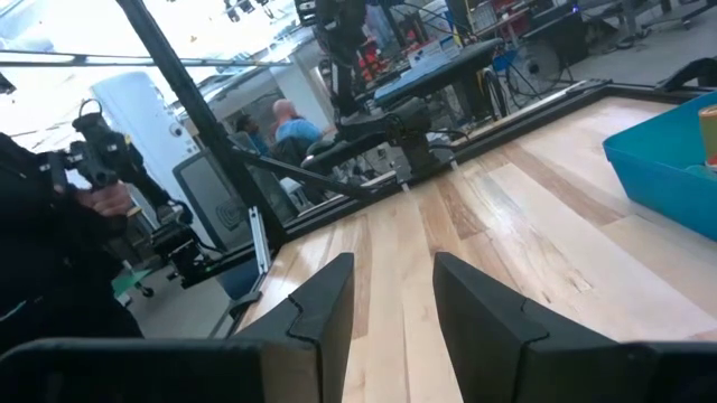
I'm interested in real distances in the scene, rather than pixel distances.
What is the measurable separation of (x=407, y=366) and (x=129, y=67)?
4411 mm

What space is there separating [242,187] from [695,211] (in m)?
0.723

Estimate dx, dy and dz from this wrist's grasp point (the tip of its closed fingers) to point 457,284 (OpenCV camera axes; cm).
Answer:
(1.2, 0.1, -2.4)

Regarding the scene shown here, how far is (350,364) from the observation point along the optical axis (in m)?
0.374

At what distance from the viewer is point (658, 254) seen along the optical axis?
1.009ft

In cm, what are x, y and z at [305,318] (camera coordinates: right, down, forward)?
(-1.0, 2.1, 6.6)

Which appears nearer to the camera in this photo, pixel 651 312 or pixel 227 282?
pixel 651 312

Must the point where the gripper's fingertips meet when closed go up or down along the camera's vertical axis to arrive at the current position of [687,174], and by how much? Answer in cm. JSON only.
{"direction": "up", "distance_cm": 4.1}

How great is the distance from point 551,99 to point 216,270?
868mm

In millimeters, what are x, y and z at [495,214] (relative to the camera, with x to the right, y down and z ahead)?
(187, 16, 499)

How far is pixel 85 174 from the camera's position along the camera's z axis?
1.894ft

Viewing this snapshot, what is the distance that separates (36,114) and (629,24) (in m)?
6.430

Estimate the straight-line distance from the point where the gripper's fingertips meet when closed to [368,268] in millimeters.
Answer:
437

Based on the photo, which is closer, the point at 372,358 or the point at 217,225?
the point at 372,358

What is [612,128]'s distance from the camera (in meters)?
0.558

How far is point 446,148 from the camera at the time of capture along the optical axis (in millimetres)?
762

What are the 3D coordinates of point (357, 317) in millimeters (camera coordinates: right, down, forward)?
(-2, 139, 442)

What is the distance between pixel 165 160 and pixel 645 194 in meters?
4.358

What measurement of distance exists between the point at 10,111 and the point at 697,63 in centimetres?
474.4

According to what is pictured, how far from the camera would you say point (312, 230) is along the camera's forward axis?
832 millimetres

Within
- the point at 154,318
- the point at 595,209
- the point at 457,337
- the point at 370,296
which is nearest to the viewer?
the point at 457,337

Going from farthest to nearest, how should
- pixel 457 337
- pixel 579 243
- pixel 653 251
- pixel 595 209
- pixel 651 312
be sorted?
pixel 595 209 → pixel 579 243 → pixel 653 251 → pixel 651 312 → pixel 457 337

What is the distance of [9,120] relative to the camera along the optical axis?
3.370 m

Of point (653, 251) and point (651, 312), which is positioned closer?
point (651, 312)

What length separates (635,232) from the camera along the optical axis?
0.344 m

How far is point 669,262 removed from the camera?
0.969 ft

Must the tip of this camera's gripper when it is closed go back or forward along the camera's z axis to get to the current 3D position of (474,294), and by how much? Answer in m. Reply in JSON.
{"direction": "back", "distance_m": 0.032}
